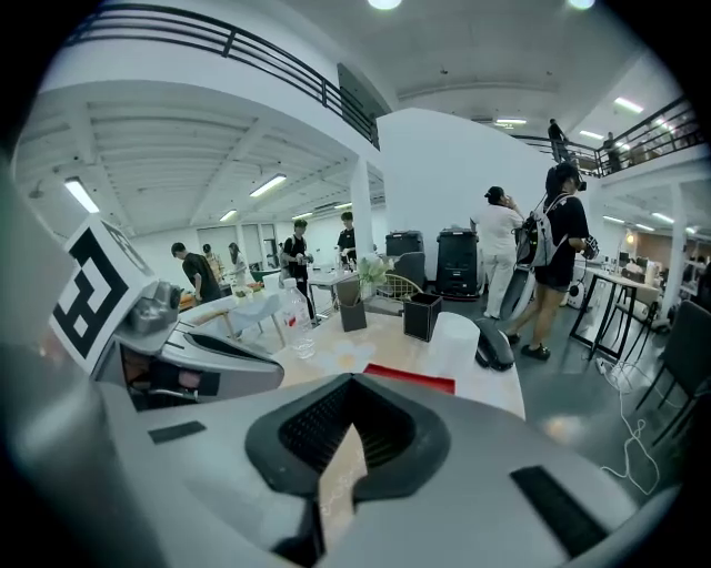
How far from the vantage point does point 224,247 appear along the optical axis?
431.0 centimetres

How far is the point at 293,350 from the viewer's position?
1.465ft

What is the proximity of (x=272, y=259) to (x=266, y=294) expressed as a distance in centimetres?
335.9

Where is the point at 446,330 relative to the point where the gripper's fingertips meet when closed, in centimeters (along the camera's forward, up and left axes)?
(22.5, -3.4, -20.1)

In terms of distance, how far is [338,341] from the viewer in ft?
1.692

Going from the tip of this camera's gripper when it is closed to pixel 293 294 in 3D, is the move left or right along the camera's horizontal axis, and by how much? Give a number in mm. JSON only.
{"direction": "left", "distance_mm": 150}

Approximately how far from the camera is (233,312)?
147.6cm

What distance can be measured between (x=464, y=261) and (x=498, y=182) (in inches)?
59.00

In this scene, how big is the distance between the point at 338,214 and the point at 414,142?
2.799 metres

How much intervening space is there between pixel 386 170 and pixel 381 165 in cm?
15.4

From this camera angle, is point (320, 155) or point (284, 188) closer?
point (320, 155)

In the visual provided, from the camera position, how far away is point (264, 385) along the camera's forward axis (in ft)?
0.386

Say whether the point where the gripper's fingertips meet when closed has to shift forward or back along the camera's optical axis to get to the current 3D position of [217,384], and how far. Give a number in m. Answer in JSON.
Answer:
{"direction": "back", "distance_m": 0.023}

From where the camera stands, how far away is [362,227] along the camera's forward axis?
2.553 m

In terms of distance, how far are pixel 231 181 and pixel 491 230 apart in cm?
419.5

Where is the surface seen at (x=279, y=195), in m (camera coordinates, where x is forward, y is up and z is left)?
(3.656, 2.355, 1.920)

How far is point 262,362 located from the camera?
0.418ft

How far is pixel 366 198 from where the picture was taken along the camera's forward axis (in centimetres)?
244.5

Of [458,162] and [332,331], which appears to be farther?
[458,162]

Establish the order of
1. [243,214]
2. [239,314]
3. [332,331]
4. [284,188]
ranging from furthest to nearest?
[243,214] → [284,188] → [239,314] → [332,331]

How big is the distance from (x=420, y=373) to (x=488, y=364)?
16.5 centimetres

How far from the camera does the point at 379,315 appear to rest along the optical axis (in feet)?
2.159

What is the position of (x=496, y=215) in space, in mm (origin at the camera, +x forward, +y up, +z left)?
(1377, 781, -1471)

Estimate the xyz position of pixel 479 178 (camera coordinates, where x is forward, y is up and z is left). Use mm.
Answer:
(2039, 1802, -1981)

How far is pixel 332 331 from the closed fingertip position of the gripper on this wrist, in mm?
489

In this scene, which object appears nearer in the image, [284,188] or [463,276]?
[463,276]

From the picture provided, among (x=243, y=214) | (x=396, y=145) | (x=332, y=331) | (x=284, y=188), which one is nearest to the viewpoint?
(x=332, y=331)
